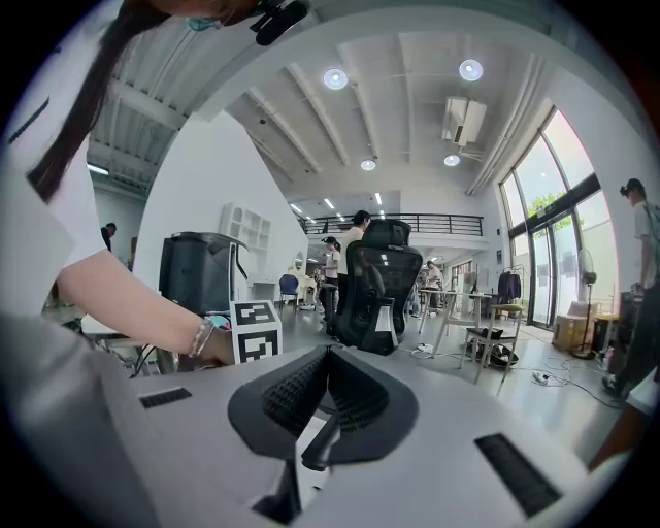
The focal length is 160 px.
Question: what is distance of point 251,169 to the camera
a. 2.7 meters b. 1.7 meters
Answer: a

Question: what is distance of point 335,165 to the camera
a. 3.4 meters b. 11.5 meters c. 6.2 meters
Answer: c

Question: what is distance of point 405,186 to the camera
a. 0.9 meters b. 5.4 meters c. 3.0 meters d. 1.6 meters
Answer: b

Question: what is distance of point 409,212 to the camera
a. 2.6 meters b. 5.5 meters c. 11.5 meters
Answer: b

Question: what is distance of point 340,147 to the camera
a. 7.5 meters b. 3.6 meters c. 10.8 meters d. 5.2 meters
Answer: d

